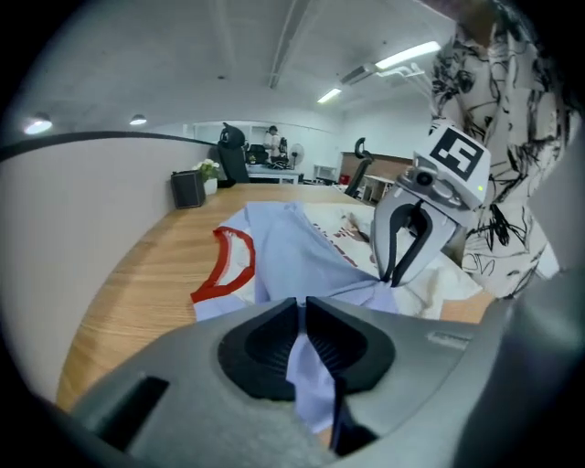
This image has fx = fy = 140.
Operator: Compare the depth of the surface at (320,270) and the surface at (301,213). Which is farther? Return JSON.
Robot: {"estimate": "surface at (301,213)"}
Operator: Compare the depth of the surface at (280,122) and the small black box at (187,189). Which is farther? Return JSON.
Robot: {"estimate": "surface at (280,122)"}
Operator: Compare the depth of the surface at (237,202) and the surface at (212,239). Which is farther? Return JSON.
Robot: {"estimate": "surface at (237,202)"}
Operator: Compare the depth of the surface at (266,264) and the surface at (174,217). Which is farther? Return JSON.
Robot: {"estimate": "surface at (174,217)"}
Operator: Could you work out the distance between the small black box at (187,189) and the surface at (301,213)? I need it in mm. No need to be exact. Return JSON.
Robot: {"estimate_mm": 378}
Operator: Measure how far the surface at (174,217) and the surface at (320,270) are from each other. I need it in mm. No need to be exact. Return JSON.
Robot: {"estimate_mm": 437}
